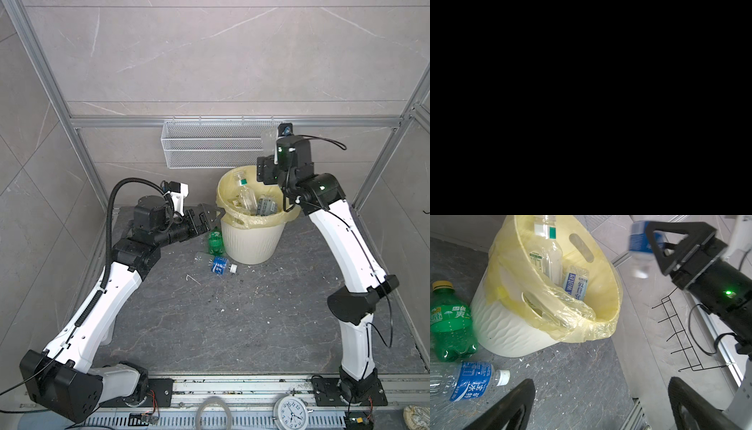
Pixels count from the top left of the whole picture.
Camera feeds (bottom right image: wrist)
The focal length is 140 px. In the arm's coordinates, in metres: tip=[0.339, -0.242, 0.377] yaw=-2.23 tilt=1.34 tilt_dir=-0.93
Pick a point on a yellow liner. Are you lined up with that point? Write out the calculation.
Yellow liner: at (574, 321)
Going straight down, the gripper lands at: (460, 429)
Offset right in the picture ≈ 0.013 m
Offset up in the picture ≈ 0.095 m
Picture right, in the arm's axes = (cos(yaw), sin(yaw)) = (cos(-2.23), sin(-2.23)) = (-0.612, -0.790)
Picture up, in the arm's axes = (-sin(yaw), cos(yaw)) = (0.790, -0.612)
Move = offset right × picture right + offset up × picture up = 0.013 × (-0.612, -0.790) + 0.095 × (0.790, -0.612) = (0.067, -0.068) m
Goal = tip + move = (0.339, -0.242) + (0.067, -0.068) = (0.406, -0.310) m
Distance to move = √(0.067² + (-0.068)²) = 0.095 m
Lined up (within 0.02 m)? 0.095 ≥ 0.02, so no
